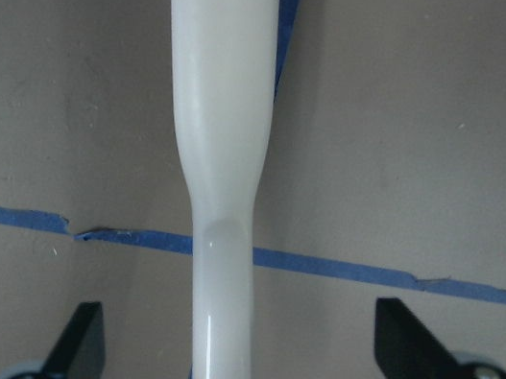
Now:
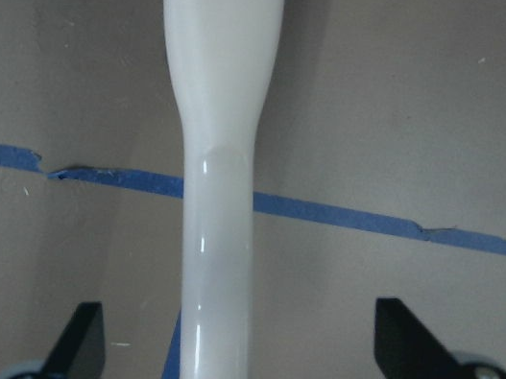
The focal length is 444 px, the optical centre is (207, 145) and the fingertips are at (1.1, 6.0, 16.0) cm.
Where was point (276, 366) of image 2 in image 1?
out of view
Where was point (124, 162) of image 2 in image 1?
[141, 224]
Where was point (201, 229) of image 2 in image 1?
[207, 284]
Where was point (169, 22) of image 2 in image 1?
[177, 105]
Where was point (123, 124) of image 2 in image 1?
[140, 190]
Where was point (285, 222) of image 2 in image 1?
[288, 275]
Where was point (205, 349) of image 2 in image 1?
out of view
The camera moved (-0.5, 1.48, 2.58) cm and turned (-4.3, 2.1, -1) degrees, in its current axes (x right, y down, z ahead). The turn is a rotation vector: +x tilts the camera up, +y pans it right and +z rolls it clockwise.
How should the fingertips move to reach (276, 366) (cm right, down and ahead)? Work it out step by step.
In image 1: out of view, so can't triangulate
Estimated depth ≈ 24.4 cm
Right of the camera = (x − centre x) × depth / focal length = (276 − 207) × 24.4 / 444 = 3.8 cm
Down from the camera = (y − centre y) × depth / focal length = (366 − 145) × 24.4 / 444 = 12.1 cm
Offset = (right, down, depth) − fingertips = (3.8, 12.1, 24.4) − (1.1, 6.0, 16.0) = (2.7, 6.1, 8.4) cm
If I closed now, would that point be between the fingertips? no
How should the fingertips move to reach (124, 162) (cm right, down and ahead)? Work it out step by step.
In image 1: (141, 224)
Lens distortion: small
Without the rotation = (141, 224) rotated by (4.3, -2.1, 1) degrees = (124, 189)
Shift in y = 189 − 162 = 27 px
Pixels from centre = 189 − 145 = 44 px
Depth = (focal length × move down − pixels from centre × move ahead) / shift = (444 × 1.48 − 44 × 2.58) / 27 = (657.12 − 113.52) / 27 = 543.6 / 27 = 20.1 cm
Right of the camera = (x − centre x) × depth / focal length = (124 − 207) × 20.1 / 444 = -3.8 cm
Down from the camera = (y − centre y) × depth / focal length = (162 − 145) × 20.1 / 444 = 0.8 cm
Offset = (right, down, depth) − fingertips = (-3.8, 0.8, 20.1) − (1.1, 6.0, 16.0) = (-4.9, -5.2, 4.1) cm
If I closed now, would that point be between the fingertips? no
